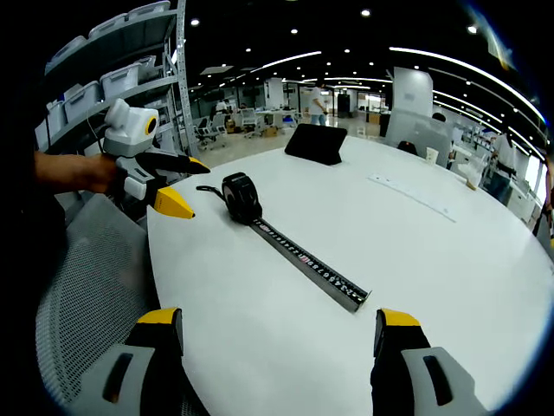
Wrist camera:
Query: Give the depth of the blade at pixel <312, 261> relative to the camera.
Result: About 24.8 cm.
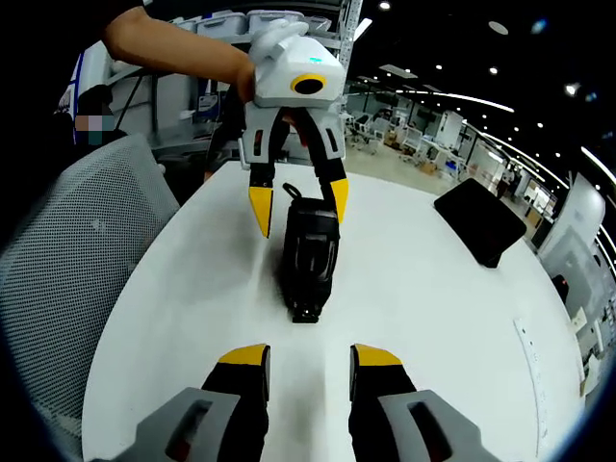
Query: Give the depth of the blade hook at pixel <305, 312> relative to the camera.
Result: About 17.8 cm.
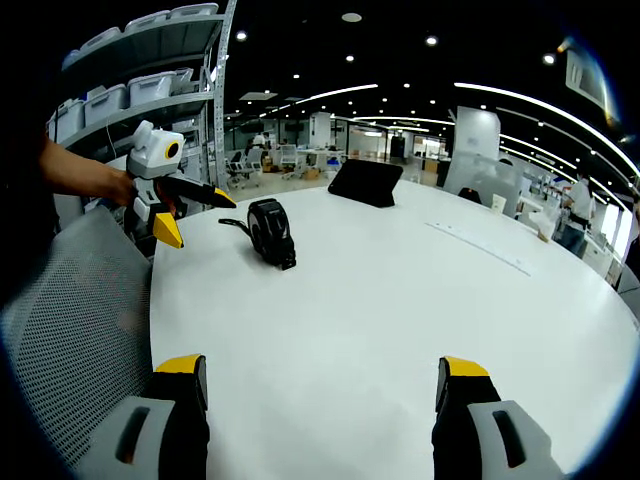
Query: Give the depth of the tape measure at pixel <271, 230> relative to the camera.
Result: About 28.6 cm.
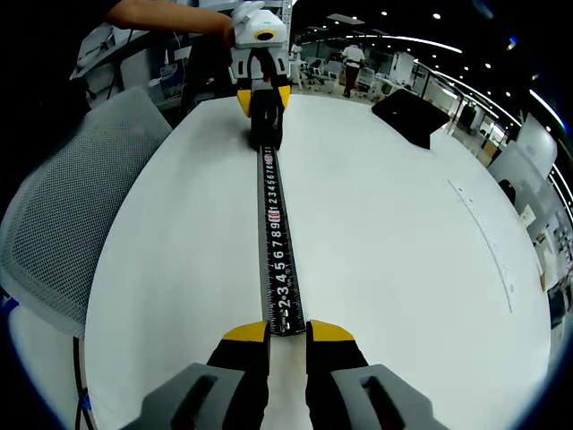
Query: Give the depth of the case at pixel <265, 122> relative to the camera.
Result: About 23.2 cm.
